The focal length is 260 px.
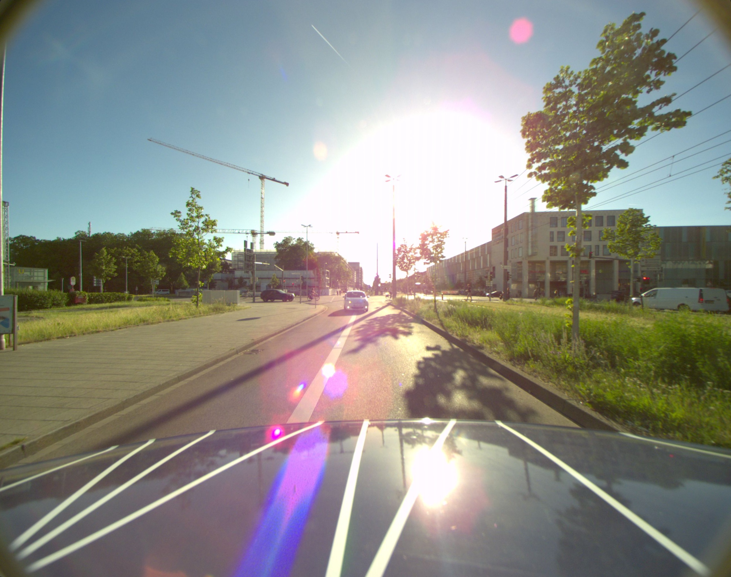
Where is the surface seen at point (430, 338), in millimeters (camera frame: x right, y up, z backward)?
(2140, -1596, -8641)

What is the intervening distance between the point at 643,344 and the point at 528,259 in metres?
68.7

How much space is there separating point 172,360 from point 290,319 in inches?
310

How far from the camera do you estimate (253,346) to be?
7.48 meters

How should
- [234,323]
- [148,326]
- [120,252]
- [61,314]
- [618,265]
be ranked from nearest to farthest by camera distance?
[148,326] < [234,323] < [61,314] < [618,265] < [120,252]

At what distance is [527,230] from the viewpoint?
63.0 meters

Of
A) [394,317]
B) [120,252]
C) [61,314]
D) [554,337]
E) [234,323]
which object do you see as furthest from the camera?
[120,252]

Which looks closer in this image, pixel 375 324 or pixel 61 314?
pixel 375 324

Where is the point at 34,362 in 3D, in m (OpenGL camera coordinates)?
(-7.19, -1.53, -5.55)

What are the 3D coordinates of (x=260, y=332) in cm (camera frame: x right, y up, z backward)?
(-402, -155, -970)

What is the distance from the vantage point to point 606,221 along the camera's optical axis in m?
61.4

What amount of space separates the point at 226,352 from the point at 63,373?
2.80 m

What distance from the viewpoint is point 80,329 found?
8.13 meters

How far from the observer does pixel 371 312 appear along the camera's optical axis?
18.1 meters

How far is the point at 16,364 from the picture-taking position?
210 inches

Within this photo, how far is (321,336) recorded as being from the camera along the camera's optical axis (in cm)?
943

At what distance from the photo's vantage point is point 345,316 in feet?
52.6

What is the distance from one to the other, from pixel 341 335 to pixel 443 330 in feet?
12.1

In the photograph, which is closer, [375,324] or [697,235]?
[375,324]

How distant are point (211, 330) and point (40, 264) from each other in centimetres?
11590

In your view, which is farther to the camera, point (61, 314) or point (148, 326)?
point (61, 314)

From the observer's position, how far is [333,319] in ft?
47.5

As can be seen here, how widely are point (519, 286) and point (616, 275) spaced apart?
2015 cm
